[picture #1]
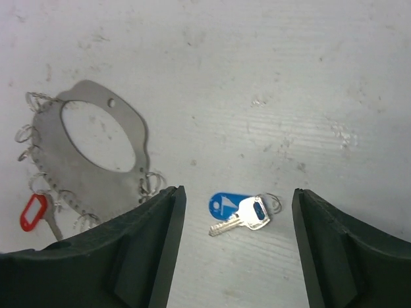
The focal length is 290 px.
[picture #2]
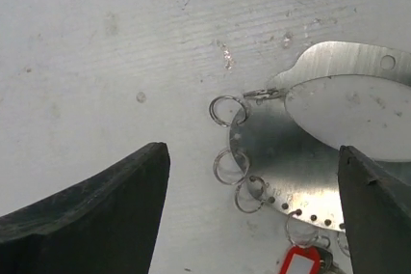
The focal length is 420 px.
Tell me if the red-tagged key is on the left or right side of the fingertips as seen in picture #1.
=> Left
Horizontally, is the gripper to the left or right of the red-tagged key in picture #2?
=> Left
